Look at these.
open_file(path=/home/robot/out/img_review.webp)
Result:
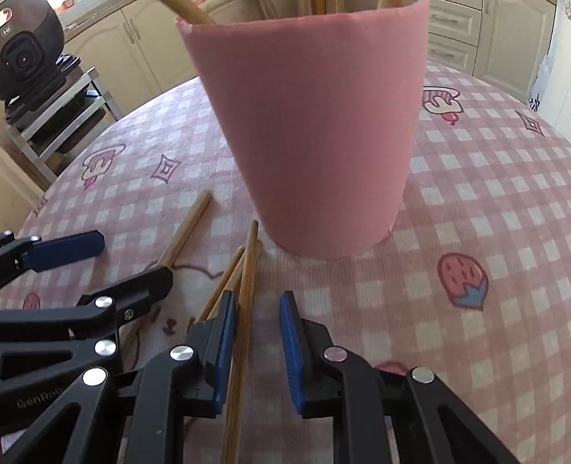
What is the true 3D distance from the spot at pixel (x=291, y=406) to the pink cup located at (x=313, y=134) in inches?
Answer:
Approximately 4.0 inches
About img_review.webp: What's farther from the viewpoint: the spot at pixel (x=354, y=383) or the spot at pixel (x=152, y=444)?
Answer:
The spot at pixel (x=354, y=383)
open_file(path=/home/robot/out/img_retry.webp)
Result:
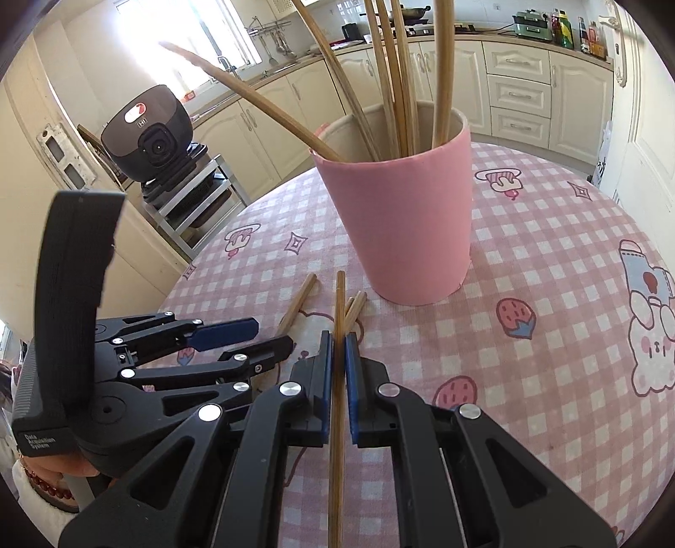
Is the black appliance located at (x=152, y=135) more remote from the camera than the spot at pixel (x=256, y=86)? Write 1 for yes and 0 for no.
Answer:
0
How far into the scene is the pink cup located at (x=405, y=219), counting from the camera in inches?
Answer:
Approximately 4.4 inches
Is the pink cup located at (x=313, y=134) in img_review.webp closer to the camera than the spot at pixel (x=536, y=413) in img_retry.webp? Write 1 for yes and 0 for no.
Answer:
1
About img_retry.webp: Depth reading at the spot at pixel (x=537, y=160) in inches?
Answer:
Approximately 8.2 inches
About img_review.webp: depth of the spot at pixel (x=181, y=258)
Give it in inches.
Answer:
Approximately 5.9 inches
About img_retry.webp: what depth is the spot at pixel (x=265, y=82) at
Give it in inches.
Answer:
Approximately 51.5 inches
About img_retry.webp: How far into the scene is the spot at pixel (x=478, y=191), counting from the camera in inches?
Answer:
Approximately 8.3 inches
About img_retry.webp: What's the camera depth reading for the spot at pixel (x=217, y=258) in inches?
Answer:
Approximately 11.3 inches
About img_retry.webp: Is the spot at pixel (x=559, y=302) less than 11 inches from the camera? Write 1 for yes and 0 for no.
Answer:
1
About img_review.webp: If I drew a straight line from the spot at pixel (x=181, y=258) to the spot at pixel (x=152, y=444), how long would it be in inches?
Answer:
Approximately 4.5 inches
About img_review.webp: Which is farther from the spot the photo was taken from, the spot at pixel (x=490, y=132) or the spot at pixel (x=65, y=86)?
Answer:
The spot at pixel (x=65, y=86)
